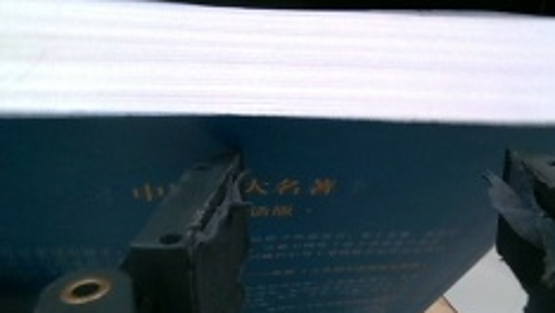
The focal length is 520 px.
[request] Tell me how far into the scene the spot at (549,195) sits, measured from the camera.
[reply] ~81 mm
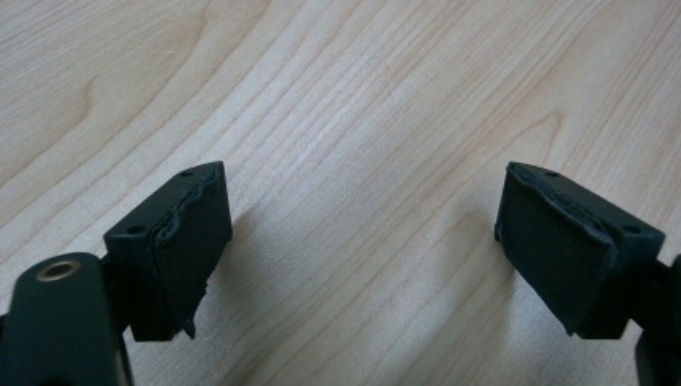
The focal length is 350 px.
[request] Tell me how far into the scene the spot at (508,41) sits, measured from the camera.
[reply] ~134 mm
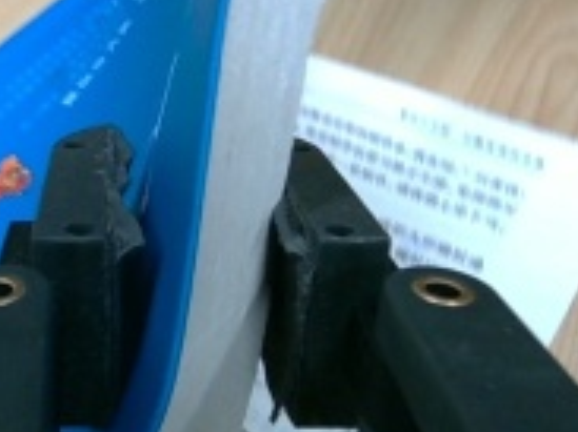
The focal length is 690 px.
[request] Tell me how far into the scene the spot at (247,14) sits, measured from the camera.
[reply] ~89 mm
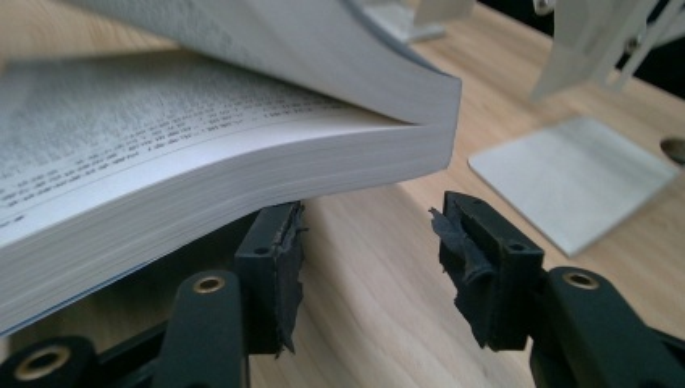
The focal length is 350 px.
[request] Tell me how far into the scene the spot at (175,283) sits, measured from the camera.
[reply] ~156 mm
